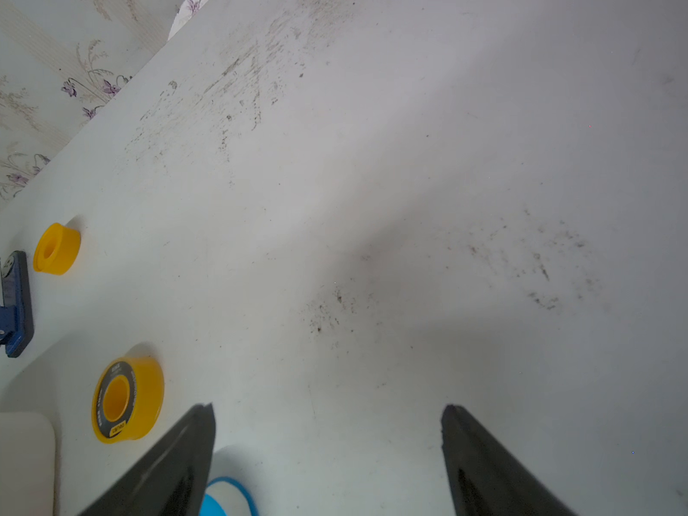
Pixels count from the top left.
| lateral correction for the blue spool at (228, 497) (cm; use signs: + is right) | -5.1 |
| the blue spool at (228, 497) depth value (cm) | 15.8 |
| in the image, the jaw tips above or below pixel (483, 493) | above |
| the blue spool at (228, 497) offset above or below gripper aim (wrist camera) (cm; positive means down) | +9.3 |
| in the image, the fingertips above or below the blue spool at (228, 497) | above |
